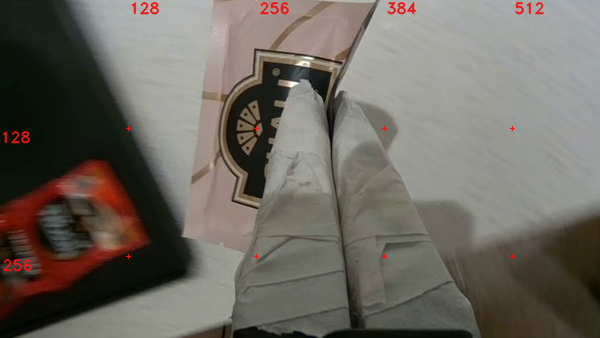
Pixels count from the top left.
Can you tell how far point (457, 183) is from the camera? 24.9 centimeters
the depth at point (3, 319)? 34.8 centimeters
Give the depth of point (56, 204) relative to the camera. 30.4 centimeters
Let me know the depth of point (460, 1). 22.4 centimeters
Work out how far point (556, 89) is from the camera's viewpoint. 22.6 centimeters
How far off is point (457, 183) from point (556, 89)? 6.9 centimeters
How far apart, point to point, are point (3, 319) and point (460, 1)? 39.4 centimeters
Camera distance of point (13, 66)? 29.0 centimeters
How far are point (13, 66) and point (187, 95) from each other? 12.7 centimeters
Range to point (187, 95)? 27.0 centimeters
